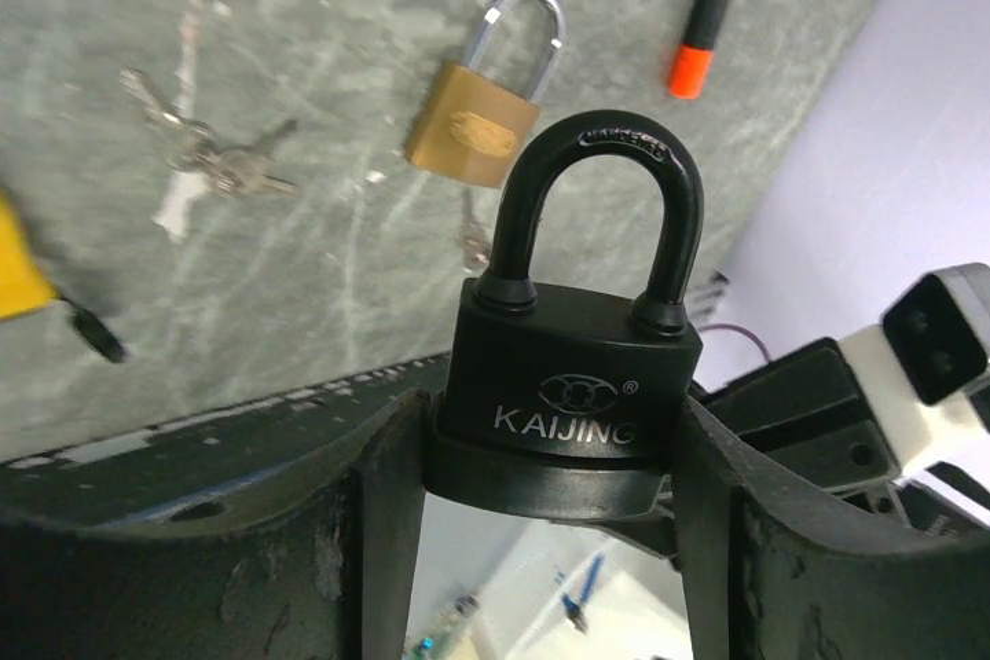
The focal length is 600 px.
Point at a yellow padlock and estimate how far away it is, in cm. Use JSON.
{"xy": [473, 124], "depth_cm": 28.7}
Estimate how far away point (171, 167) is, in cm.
21.7
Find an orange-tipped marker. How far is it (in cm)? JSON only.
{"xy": [696, 48], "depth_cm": 38.7}
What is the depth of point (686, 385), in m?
0.131
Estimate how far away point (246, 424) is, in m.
0.326
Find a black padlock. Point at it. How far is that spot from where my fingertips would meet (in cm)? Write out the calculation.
Where the fingertips would meet: pixel (555, 403), depth ≈ 14.9 cm
Black padlock: pixel (575, 358), depth ≈ 12.2 cm
Forward = object depth − fingertip depth = 12.2 − 14.9 = -2.7 cm
Right of the fingertips ≈ 0.5 cm
Down from the fingertips ≈ -1.2 cm
Distance = √(forward² + right² + down²) = √((-2.7)² + 0.5² + (-1.2)²) = 3.0 cm
